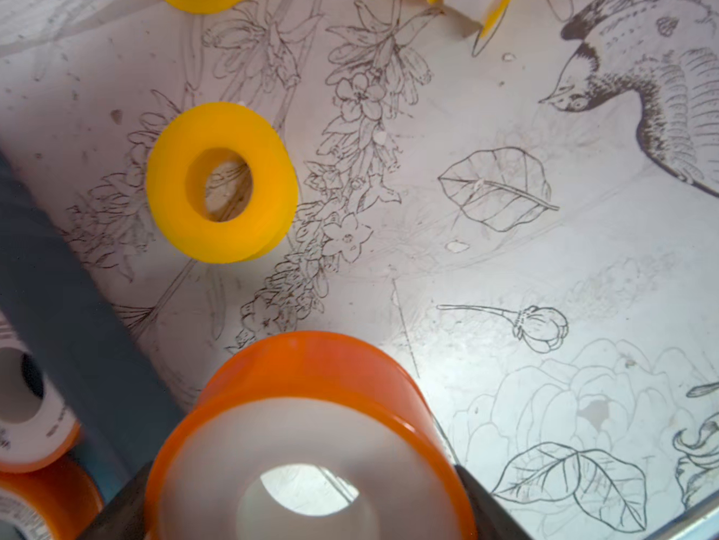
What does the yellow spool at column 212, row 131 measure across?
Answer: 0.057 m.
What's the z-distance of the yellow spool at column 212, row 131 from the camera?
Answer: 0.139 m.
